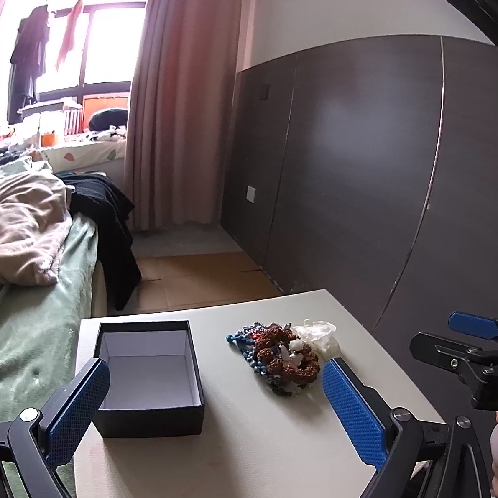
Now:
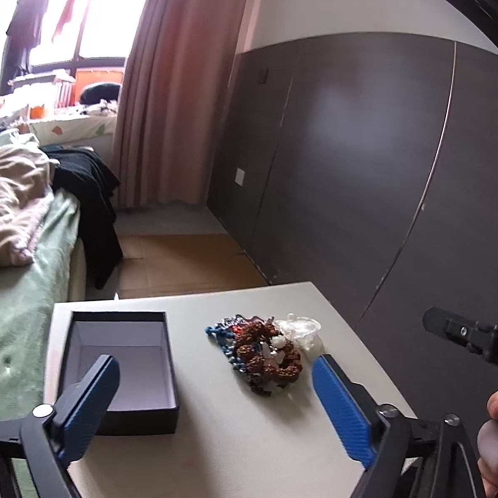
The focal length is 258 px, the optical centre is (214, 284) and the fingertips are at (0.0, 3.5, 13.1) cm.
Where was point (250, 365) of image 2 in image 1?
[270, 367]
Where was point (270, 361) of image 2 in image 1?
[289, 362]
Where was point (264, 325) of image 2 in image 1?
[281, 331]
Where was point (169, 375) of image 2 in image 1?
[194, 379]
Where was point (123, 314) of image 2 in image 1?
[149, 324]
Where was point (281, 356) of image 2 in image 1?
[299, 358]
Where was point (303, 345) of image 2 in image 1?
[320, 347]
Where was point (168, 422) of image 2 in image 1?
[194, 423]
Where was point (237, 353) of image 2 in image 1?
[257, 356]
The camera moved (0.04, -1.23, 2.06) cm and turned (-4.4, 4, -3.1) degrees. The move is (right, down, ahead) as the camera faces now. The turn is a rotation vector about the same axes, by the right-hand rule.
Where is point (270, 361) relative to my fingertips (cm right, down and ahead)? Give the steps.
Match in image 1: (289, 362)
Lens distortion: too large to triangulate
Depth by eye ≈ 29.1 cm
Right of the camera ≈ 6.7 cm
Down from the camera ≈ 9.0 cm
From the fingertips = (right, down, depth) − fingertips = (6.7, 9.0, 29.1) − (0.0, 3.5, 13.1) = (6.7, 5.5, 16.0) cm
Between the fingers? no
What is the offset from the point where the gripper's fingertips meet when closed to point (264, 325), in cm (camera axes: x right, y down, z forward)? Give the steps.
Match in image 1: (281, 331)
Lens distortion: too large to triangulate
Depth by eye ≈ 31.8 cm
Right of the camera ≈ 6.3 cm
Down from the camera ≈ 5.2 cm
From the fingertips = (right, down, depth) − fingertips = (6.3, 5.2, 31.8) − (0.0, 3.5, 13.1) = (6.3, 1.7, 18.7) cm
Between the fingers? no
